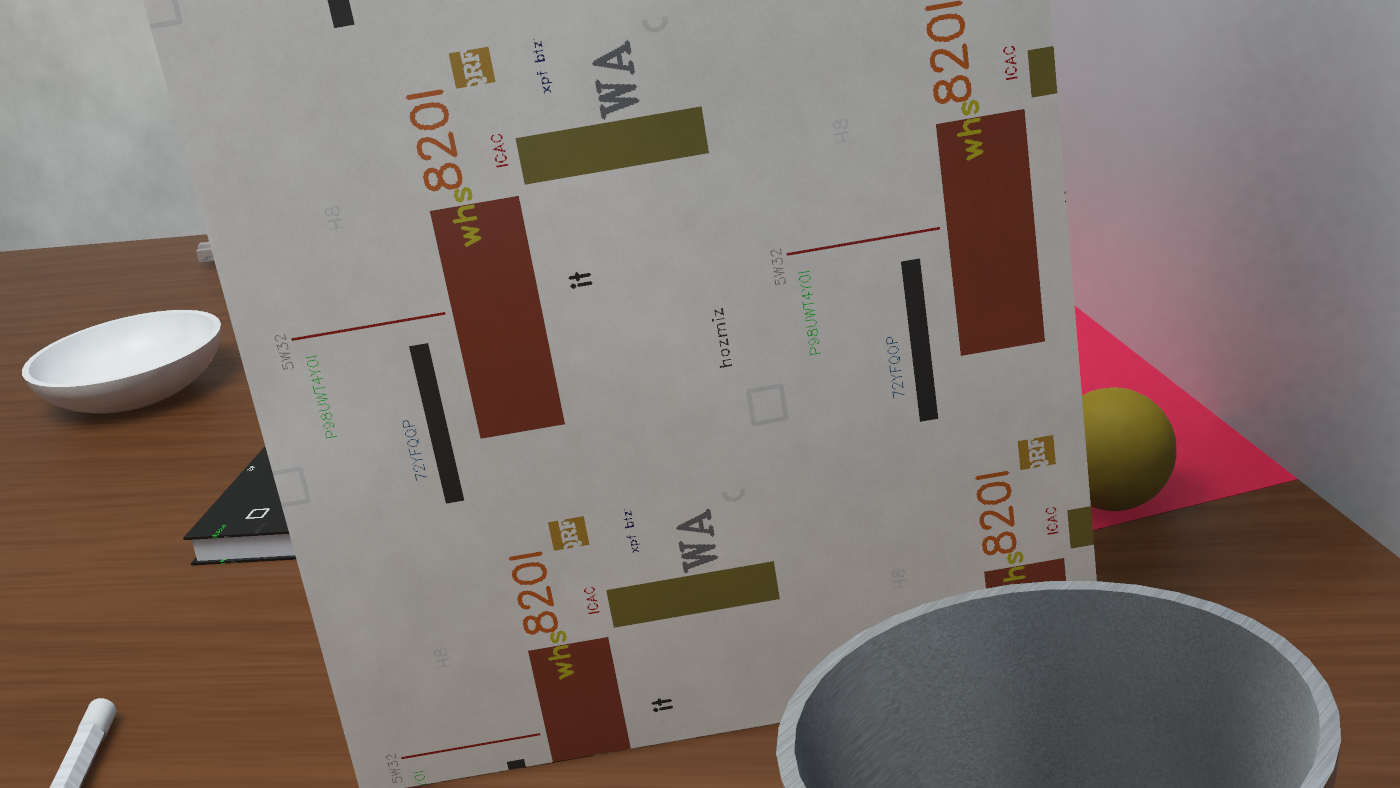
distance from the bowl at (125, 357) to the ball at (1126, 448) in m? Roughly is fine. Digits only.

0.51

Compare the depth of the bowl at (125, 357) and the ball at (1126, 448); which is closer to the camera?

ball

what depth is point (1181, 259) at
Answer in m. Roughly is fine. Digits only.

0.64

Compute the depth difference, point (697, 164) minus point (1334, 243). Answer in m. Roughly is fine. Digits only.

-0.09

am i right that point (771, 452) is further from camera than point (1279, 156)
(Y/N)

N.

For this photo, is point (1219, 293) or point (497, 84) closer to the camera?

point (497, 84)

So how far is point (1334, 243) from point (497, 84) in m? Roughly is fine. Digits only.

0.26

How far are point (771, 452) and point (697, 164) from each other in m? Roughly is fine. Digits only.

0.08

